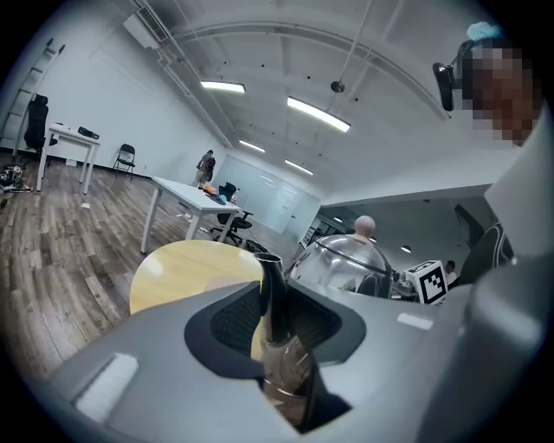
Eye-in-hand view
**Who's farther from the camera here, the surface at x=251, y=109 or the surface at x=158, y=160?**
The surface at x=251, y=109

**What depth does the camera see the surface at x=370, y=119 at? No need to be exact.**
2.0 metres

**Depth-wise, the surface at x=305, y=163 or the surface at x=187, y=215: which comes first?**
The surface at x=187, y=215

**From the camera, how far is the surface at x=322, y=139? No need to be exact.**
3.8 metres

